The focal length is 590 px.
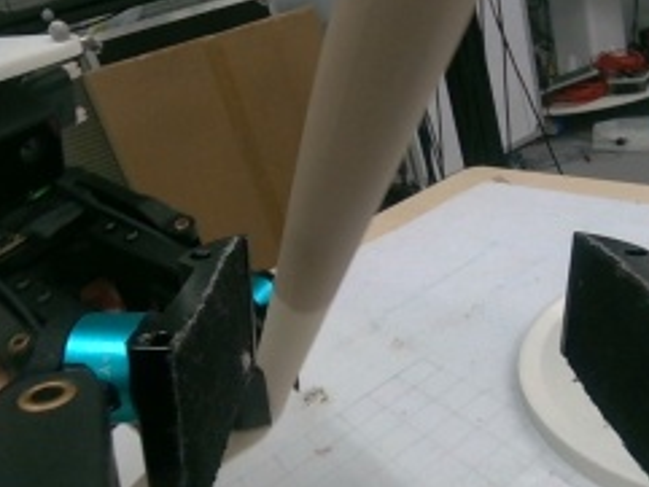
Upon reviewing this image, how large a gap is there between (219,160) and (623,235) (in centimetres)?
144.0

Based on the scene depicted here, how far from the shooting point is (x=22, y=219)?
0.665ft

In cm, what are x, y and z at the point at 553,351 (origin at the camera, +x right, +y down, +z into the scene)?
(13.7, 6.4, 34.3)

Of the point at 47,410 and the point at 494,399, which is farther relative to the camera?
the point at 494,399

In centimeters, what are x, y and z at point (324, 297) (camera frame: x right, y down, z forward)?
(0.0, 1.2, 13.2)

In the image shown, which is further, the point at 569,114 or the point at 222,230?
the point at 569,114

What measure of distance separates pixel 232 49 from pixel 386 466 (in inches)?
63.40

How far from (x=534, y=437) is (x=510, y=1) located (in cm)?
233.1

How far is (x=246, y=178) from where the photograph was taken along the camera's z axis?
182.2cm

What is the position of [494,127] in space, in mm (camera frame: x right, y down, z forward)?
(436, -296, 1489)

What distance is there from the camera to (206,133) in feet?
5.696

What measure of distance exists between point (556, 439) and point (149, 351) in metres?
0.269

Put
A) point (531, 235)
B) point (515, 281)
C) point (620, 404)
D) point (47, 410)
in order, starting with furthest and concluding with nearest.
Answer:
1. point (531, 235)
2. point (515, 281)
3. point (620, 404)
4. point (47, 410)

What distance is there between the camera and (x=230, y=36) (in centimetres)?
173.0

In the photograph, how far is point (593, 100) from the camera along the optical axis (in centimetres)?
268.7

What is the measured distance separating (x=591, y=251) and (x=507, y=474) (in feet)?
0.766

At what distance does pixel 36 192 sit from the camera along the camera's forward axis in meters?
0.210

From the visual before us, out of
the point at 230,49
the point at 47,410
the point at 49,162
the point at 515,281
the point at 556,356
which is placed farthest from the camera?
the point at 230,49

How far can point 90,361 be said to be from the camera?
0.242 feet

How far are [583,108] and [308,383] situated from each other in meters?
2.637

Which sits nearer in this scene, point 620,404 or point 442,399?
point 620,404

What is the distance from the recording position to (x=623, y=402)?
3.19 inches

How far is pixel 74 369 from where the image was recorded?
6.9 centimetres
